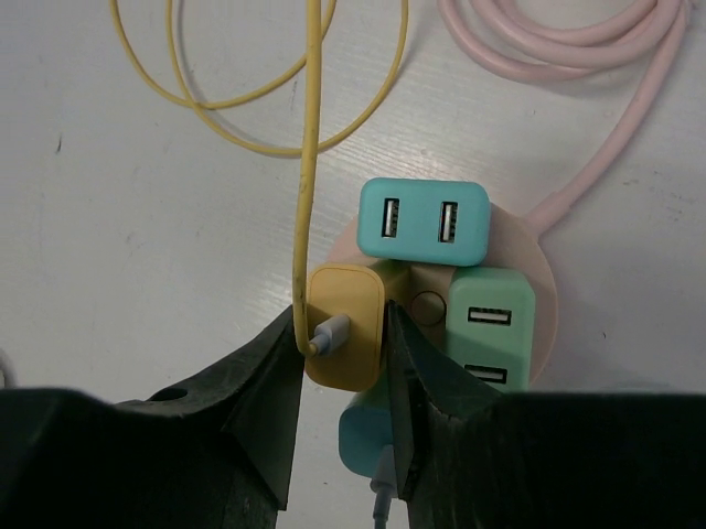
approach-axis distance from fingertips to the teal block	14 mm
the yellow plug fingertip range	12 mm
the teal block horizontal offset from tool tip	24 mm right
